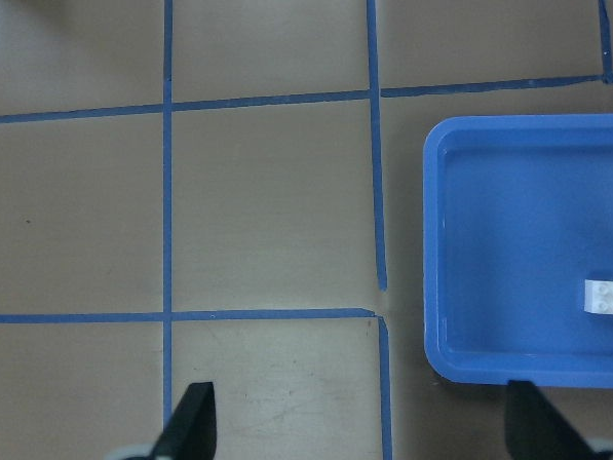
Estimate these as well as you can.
The approach depth from the fingertips to the block located at (605, 295) is about thirty centimetres.
Laterally, the block located at (605, 295) lies away from the gripper tips by twenty-six centimetres to the right.
